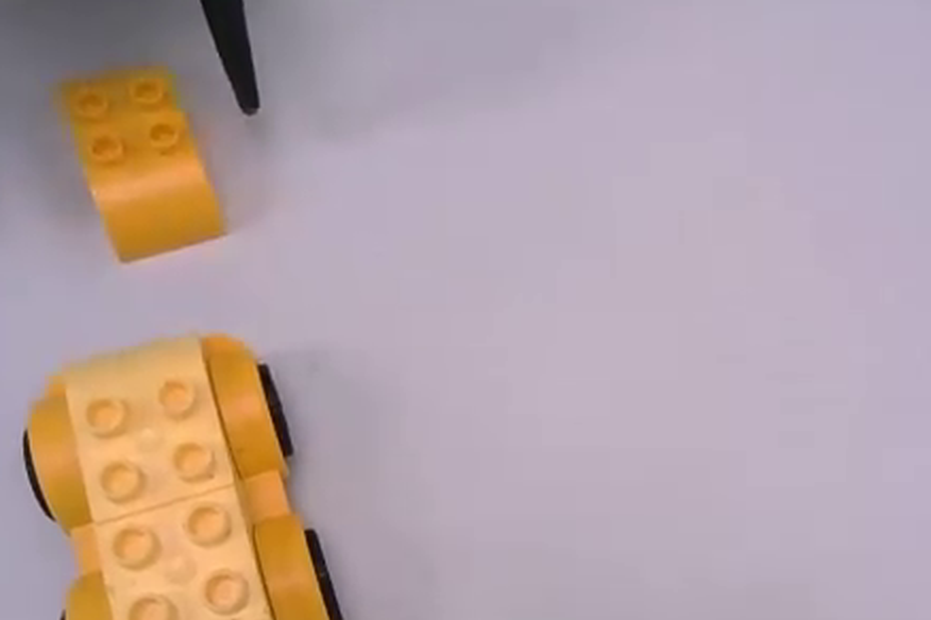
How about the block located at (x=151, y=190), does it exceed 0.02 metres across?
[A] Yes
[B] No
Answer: [A]
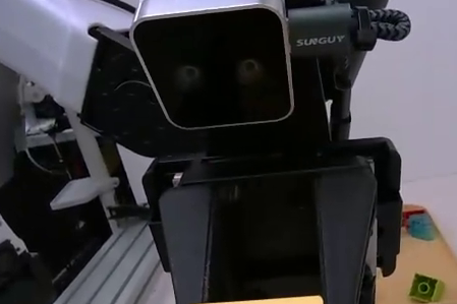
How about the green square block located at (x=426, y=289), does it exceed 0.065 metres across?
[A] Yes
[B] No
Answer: [B]
